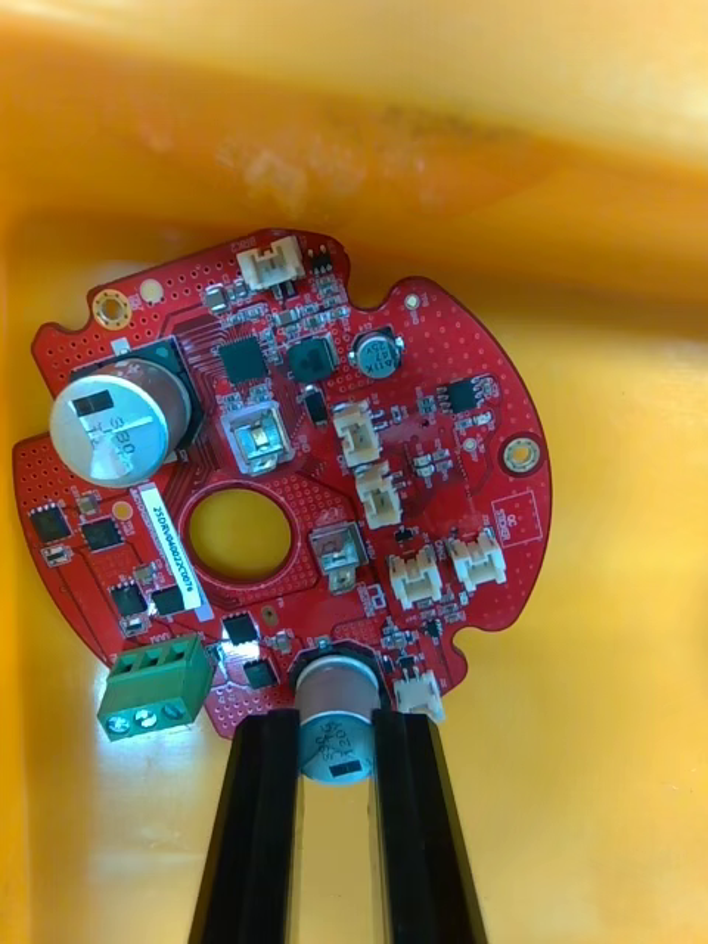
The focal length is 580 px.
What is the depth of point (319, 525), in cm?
10.0
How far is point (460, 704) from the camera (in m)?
0.128
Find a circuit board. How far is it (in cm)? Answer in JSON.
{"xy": [409, 477], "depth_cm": 9.7}
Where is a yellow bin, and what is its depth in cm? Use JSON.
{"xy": [571, 185], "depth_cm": 9.9}
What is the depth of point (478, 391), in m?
0.092
